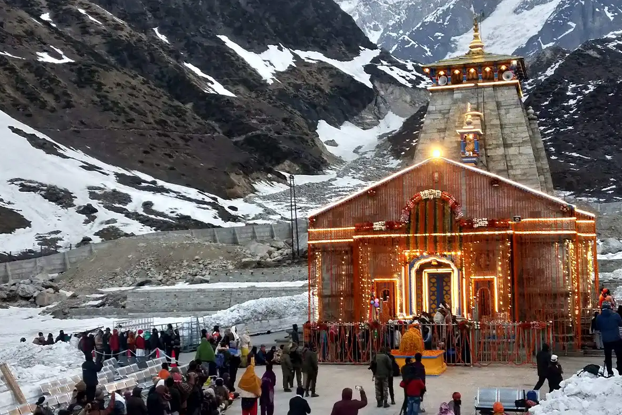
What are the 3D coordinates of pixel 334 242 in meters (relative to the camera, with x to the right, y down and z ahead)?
(0.81, 1.21, 26.57)

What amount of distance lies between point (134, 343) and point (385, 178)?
10.1 metres

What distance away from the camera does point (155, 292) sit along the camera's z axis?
39749mm

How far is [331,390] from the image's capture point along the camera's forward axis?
1819 centimetres

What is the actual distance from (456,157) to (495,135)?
1.81m

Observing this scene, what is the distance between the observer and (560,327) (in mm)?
24144

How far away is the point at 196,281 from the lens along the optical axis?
4347cm

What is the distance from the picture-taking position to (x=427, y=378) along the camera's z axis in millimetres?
19222

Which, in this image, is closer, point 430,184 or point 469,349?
point 469,349

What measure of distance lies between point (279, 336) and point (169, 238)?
26489 mm

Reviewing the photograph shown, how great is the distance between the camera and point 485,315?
2465 centimetres

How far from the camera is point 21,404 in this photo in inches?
626

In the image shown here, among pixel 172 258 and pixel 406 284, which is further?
pixel 172 258

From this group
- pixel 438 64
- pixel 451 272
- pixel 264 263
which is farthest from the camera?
pixel 264 263

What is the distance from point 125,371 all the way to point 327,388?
515 cm

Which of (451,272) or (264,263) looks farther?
(264,263)

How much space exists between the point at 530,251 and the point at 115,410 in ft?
52.8

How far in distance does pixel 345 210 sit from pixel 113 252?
2800 centimetres

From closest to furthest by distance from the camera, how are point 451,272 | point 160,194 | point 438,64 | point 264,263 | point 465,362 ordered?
point 465,362 → point 451,272 → point 438,64 → point 264,263 → point 160,194

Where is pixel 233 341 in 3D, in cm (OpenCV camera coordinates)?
(-213, 370, 2115)

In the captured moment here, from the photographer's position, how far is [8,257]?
185ft

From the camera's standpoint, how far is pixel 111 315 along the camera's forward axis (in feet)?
129

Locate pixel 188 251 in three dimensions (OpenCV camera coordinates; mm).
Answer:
(-7963, 2864, 49998)
